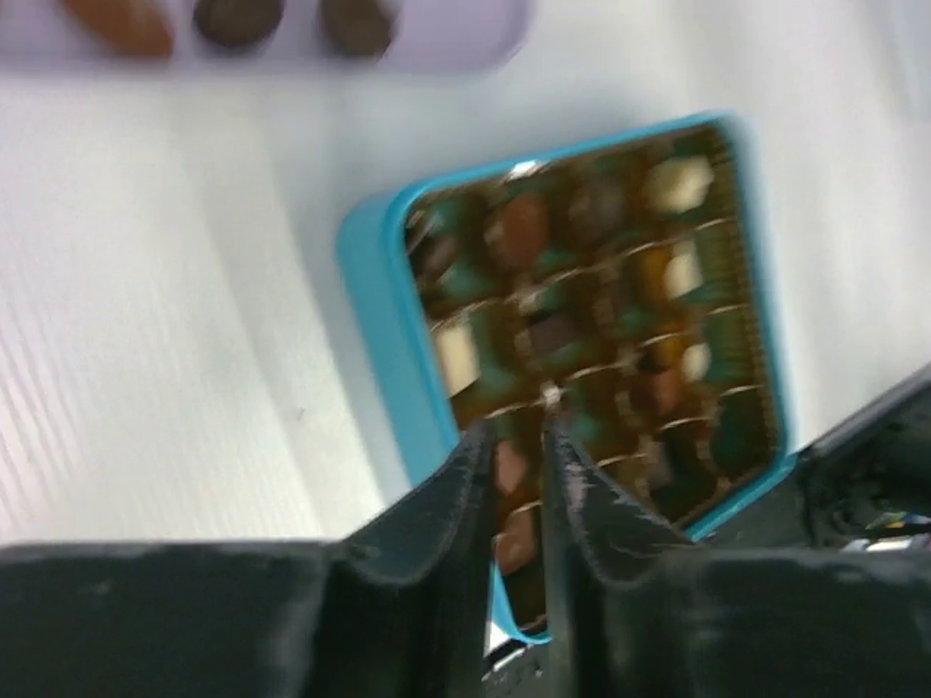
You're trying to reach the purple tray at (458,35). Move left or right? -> Left, no doubt.
